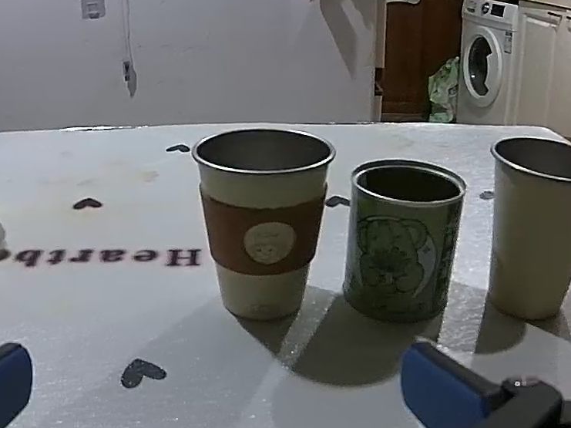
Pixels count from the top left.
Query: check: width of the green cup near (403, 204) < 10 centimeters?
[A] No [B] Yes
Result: B
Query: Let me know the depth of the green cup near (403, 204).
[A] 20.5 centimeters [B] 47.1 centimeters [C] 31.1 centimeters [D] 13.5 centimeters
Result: C
